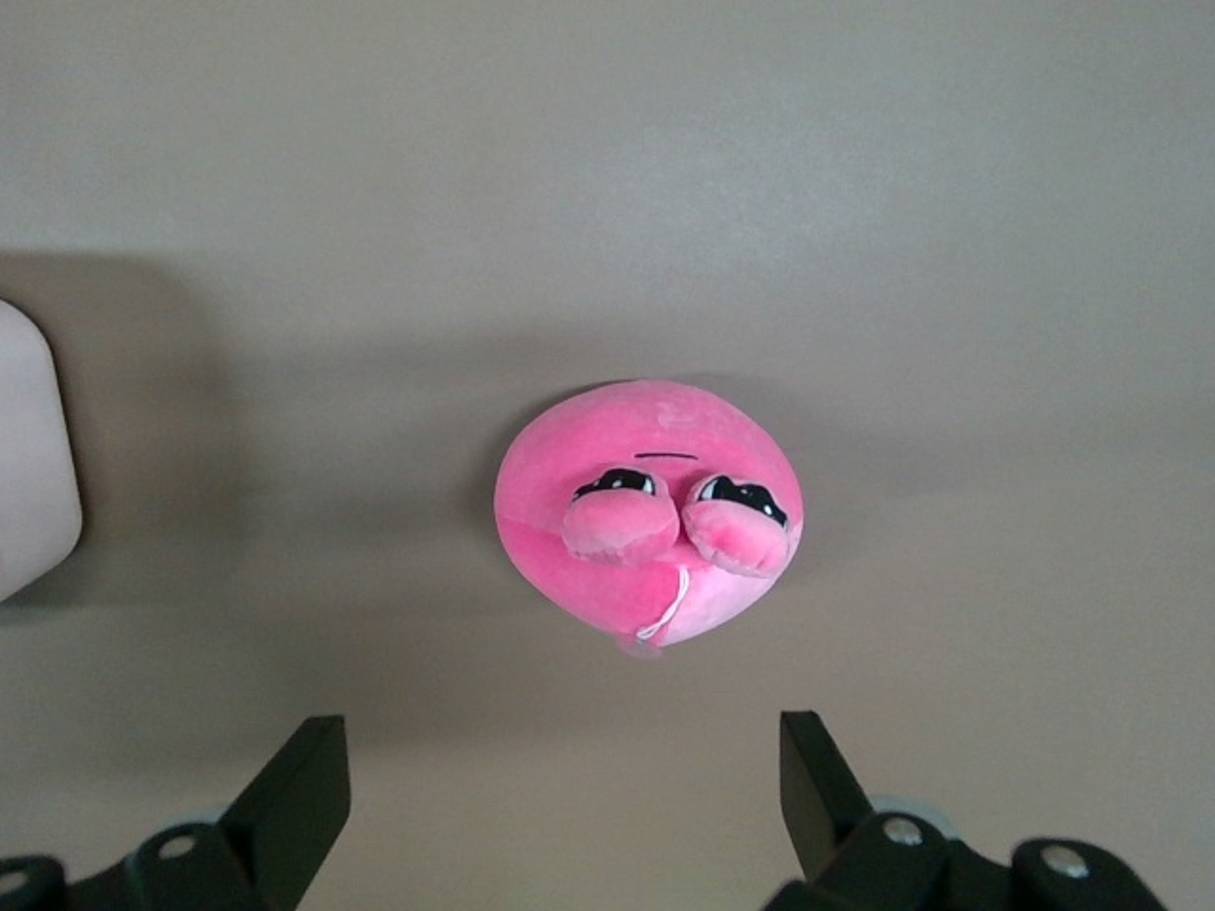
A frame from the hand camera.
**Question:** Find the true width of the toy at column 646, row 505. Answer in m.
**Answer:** The toy at column 646, row 505 is approximately 0.158m in width.

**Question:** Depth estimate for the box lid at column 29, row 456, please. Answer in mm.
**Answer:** Along the camera's viewing axis, the box lid at column 29, row 456 is 445mm out.

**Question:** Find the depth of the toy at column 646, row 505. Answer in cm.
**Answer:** The toy at column 646, row 505 appears at a camera distance of 33.0cm.

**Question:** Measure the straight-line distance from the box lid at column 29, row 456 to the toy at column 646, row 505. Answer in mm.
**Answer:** The 3D distance between the box lid at column 29, row 456 and the toy at column 646, row 505 comes to 390mm.

